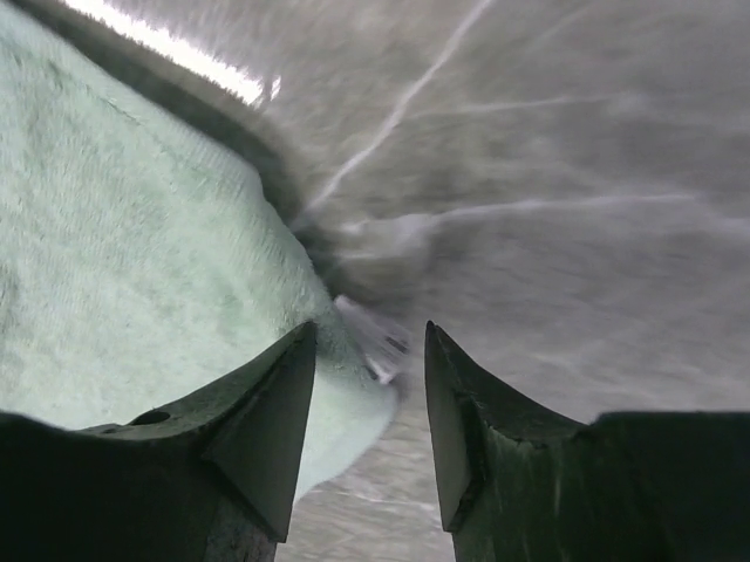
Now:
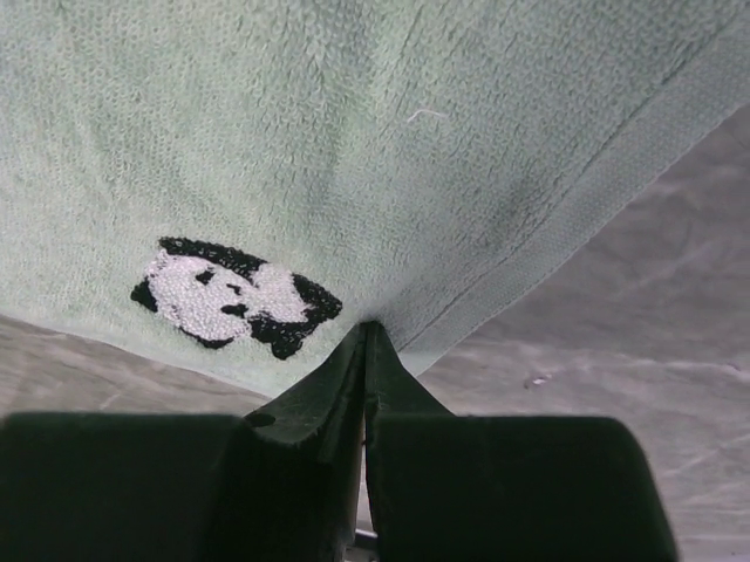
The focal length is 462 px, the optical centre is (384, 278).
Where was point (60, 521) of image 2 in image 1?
on the gripper
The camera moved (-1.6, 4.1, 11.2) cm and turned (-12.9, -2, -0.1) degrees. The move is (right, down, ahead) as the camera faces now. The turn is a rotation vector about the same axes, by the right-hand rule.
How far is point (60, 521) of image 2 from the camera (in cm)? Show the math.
Same point in image 1: it moves with the camera, so can't triangulate
Estimated depth ~ 3.0 cm
